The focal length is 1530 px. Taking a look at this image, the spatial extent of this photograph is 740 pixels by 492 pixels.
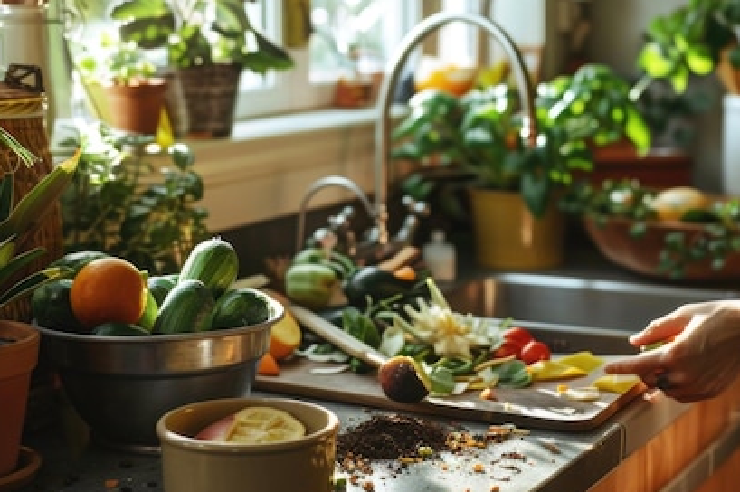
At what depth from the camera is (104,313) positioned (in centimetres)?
155

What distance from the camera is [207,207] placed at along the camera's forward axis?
2.24 m

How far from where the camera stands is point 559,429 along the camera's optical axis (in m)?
1.68

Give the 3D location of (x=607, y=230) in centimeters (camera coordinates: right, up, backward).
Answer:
(40, 3, -260)

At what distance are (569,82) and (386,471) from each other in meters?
1.41

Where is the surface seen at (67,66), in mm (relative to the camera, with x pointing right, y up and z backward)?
(-384, 229, -1952)

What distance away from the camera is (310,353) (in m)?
1.97

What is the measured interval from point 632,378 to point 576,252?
3.53 ft

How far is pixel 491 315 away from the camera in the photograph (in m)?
2.60

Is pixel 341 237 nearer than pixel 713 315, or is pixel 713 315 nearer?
pixel 713 315

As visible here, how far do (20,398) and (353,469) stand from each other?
332mm

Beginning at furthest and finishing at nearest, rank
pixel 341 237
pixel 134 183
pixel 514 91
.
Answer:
1. pixel 514 91
2. pixel 341 237
3. pixel 134 183

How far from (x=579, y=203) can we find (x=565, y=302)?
0.19 m

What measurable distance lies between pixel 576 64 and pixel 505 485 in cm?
196

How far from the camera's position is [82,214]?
1.85 meters

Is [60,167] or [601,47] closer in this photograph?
[60,167]

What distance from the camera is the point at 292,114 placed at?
8.89 feet

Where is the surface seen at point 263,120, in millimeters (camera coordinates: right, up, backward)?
(-182, 215, -2616)

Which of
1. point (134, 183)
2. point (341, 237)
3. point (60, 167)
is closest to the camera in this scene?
point (60, 167)

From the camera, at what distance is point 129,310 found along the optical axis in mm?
1561

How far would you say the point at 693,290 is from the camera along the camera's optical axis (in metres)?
2.48

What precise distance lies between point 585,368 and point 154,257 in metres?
0.55

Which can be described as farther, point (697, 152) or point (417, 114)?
point (697, 152)
